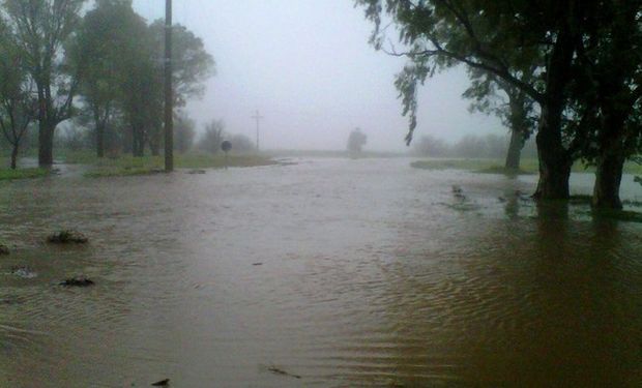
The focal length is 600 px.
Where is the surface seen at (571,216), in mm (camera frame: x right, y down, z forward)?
(6146, 560, 14680)

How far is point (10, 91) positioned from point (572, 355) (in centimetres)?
3362

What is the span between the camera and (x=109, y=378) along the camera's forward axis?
4.27 metres

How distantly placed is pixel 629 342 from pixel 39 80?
35621 mm

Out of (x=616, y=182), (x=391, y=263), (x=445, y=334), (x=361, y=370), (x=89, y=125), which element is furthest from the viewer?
(x=89, y=125)

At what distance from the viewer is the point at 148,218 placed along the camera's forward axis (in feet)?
43.8

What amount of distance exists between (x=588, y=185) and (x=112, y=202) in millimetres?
21842

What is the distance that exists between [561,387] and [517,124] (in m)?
18.2

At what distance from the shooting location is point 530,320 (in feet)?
19.2

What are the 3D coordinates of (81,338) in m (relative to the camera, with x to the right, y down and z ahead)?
(-2.05, 1.24, 5.11)

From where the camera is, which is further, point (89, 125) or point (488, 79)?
point (89, 125)

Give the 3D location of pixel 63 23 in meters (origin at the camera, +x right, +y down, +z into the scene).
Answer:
(-15.38, -10.21, 35.69)

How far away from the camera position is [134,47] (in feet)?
151

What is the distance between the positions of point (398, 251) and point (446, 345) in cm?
448

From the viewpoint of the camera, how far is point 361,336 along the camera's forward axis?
17.3ft

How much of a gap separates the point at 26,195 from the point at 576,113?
56.4 ft

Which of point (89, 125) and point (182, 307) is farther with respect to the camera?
point (89, 125)

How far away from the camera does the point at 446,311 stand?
6102mm

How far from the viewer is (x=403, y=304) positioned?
6.36m

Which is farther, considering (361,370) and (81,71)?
(81,71)

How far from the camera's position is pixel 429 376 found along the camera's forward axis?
4.43 metres

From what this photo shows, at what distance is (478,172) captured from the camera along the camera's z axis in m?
40.9

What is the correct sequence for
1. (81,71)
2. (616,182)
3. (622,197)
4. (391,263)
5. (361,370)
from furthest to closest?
1. (81,71)
2. (622,197)
3. (616,182)
4. (391,263)
5. (361,370)
